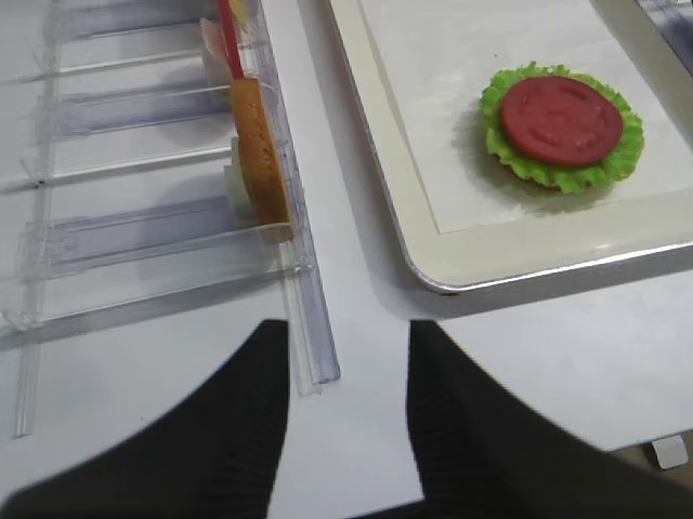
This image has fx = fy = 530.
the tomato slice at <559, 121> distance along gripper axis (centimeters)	27
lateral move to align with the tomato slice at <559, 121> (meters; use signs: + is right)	0.15
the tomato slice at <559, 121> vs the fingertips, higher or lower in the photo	higher
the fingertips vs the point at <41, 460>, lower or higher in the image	higher
